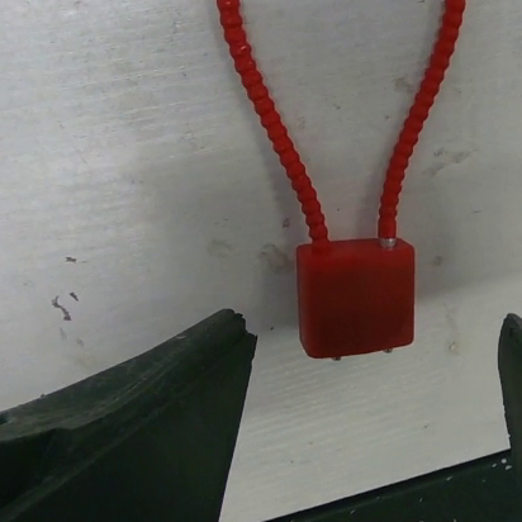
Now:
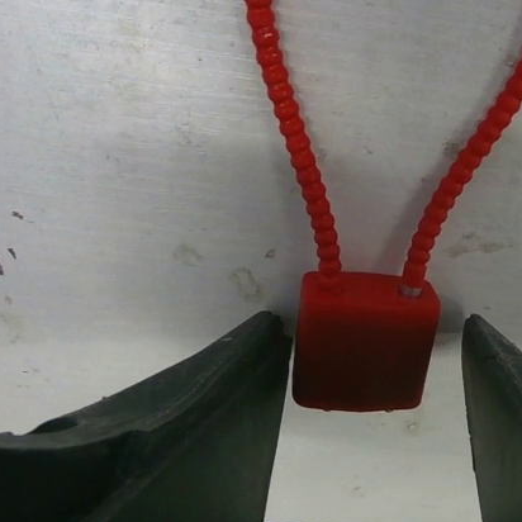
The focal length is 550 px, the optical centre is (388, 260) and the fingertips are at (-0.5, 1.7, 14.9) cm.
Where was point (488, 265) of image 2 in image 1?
[463, 173]
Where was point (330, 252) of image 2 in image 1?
[315, 219]
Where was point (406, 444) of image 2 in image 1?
[453, 365]
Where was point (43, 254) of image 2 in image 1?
[100, 288]
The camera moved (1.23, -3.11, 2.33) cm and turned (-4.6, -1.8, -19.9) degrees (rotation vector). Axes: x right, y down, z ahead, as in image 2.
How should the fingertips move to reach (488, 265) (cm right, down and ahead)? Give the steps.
In image 1: (463, 173)
Lens distortion: small
With the camera's turn undone = (463, 173) rotated by (4.6, 1.8, 19.9) degrees = (515, 162)
Parallax in y = 162 - 265 = -103 px
Pixels from centre = 162 - 260 = -98 px
Depth = (focal length · move down - pixels from centre · move ahead) / parallax = (550 · (-3.11) - (-98) · 2.33) / (-103) = (-1710.5 - (-228.34)) / (-103) = -1482.16 / (-103) = 14.4 cm
Right of the camera = (x - centre x) · depth / focal length = (488 - 388) · 14.4 / 550 = 2.6 cm
Down from the camera = (y - centre y) · depth / focal length = (265 - 260) · 14.4 / 550 = 0.1 cm
Offset = (right, down, depth) - fingertips = (2.6, 0.1, 14.4) - (-0.5, 1.7, 14.9) = (3.1, -1.6, -0.5) cm
Is that point where the fingertips would close? maybe
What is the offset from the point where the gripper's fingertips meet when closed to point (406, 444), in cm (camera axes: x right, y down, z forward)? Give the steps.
In image 1: (453, 365)
Lens distortion: small
With the camera's turn undone = (453, 365) rotated by (4.6, 1.8, 19.9) degrees = (438, 340)
Parallax in y = 340 - 444 = -104 px
Pixels from centre = 340 - 260 = 80 px
Depth = (focal length · move down - pixels from centre · move ahead) / parallax = (550 · (-3.11) - 80 · 2.33) / (-104) = (-1710.5 - 186.4) / (-104) = -1896.9 / (-104) = 18.2 cm
Right of the camera = (x - centre x) · depth / focal length = (406 - 388) · 18.2 / 550 = 0.6 cm
Down from the camera = (y - centre y) · depth / focal length = (444 - 260) · 18.2 / 550 = 6.1 cm
Offset = (right, down, depth) - fingertips = (0.6, 6.1, 18.2) - (-0.5, 1.7, 14.9) = (1.1, 4.4, 3.3) cm
Is that point where the fingertips would close? no
